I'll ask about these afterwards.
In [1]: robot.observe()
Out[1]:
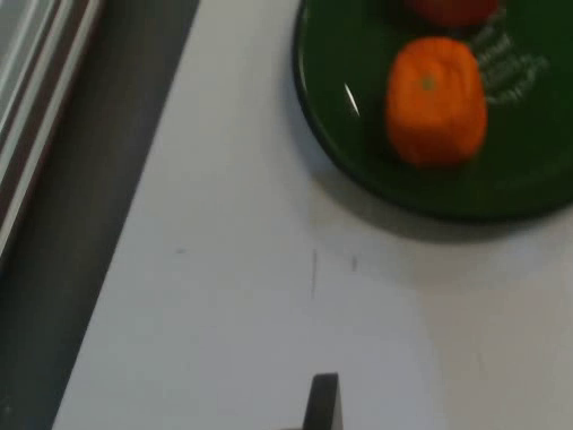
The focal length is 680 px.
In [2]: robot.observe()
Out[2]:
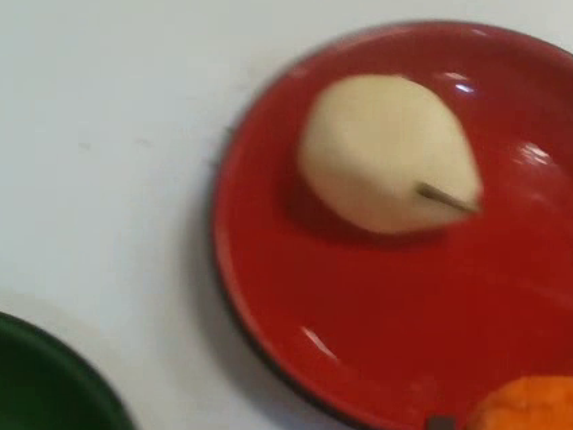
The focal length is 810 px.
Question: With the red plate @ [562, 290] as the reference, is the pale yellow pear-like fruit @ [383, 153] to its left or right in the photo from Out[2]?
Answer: left

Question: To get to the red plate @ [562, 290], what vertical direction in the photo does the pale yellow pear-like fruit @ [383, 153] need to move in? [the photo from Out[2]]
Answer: down

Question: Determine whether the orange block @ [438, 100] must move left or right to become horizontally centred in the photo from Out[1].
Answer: left

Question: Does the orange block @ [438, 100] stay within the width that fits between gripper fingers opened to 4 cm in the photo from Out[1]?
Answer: No.

